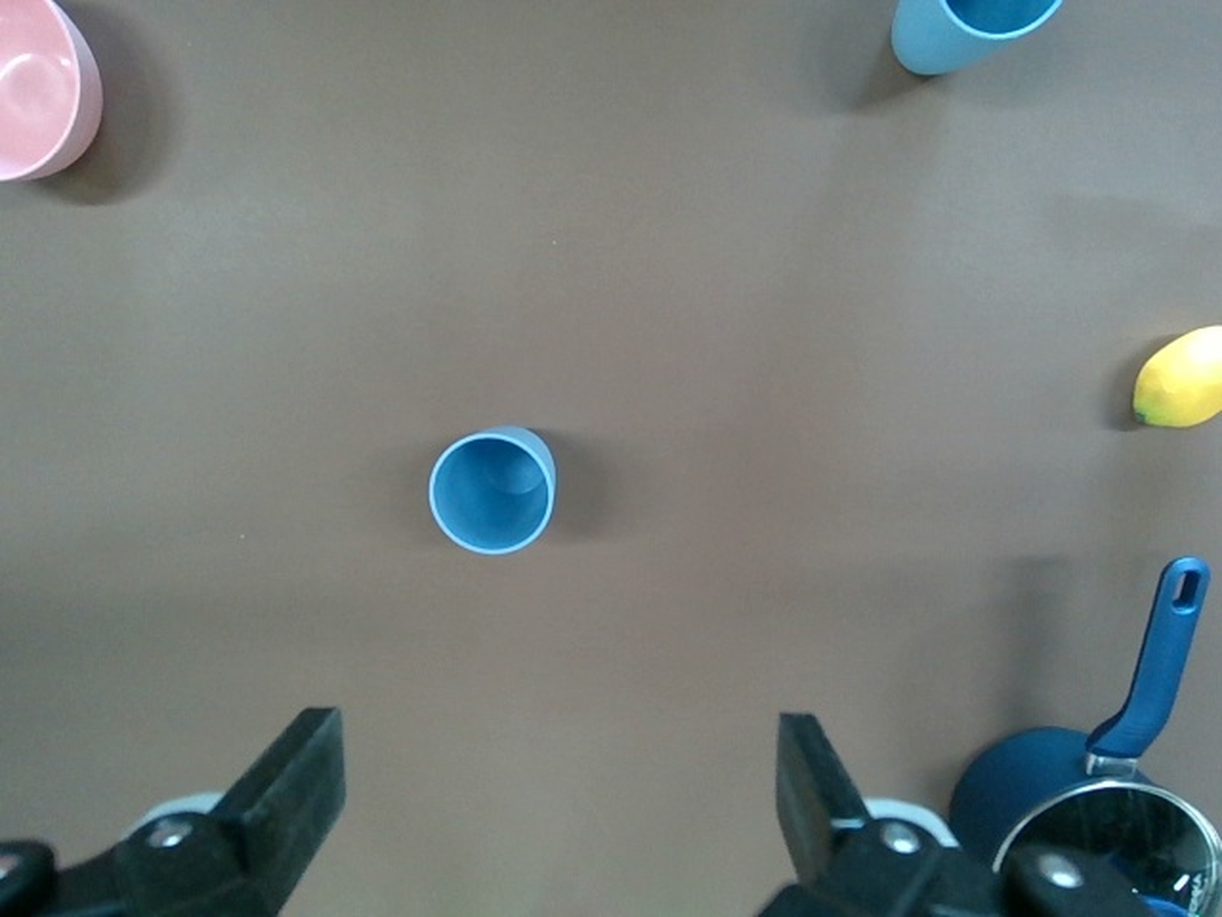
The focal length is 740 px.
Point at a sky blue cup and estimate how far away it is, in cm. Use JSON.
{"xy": [493, 478], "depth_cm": 56.5}
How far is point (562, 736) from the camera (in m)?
0.612
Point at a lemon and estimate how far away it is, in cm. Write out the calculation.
Pixel: (1177, 392)
Opposite edges: (1177, 339), (1177, 426)
Apparent size = 426 - 339 = 87 px
Real size ≈ 6.2 cm
Depth = focal length × real size / apparent size = 740 × 6.2 / 87 = 52.7 cm
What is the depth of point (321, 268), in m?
0.541
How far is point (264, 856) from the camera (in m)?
0.116
